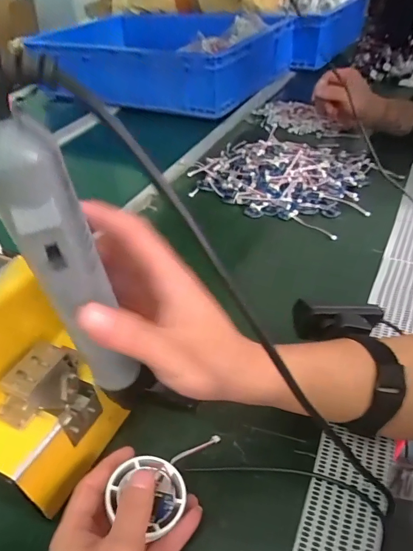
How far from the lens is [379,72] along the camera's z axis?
1239mm

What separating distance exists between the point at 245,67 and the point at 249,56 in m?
0.02

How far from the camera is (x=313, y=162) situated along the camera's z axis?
0.70 meters

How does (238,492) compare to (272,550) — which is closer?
(272,550)

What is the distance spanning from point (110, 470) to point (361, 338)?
21.2 cm

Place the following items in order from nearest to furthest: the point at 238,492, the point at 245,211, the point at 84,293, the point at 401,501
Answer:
the point at 84,293 → the point at 238,492 → the point at 401,501 → the point at 245,211

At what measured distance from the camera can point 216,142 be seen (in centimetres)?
84.4

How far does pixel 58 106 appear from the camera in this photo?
1.20 m

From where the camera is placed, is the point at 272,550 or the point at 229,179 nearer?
the point at 272,550

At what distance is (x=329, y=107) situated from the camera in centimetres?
81.4

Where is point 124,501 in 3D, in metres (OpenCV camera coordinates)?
(-0.051, 0.140, 0.216)

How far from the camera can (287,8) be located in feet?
4.19

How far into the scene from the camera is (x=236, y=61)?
97.8 centimetres

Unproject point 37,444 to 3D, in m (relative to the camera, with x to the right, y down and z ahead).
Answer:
(-0.113, 0.114, 0.240)

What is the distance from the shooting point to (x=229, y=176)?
709 mm

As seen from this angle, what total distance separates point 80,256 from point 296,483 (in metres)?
0.23

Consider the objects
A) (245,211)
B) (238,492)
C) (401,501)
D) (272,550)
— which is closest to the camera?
(272,550)

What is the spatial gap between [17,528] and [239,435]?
193 mm

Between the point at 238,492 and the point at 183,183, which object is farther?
the point at 183,183

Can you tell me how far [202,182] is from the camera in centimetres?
71.1

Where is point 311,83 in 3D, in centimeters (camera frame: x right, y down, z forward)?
(30.1, -51.9, 129.1)

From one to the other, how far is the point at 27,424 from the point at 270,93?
3.682 feet

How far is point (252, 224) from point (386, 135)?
420 mm
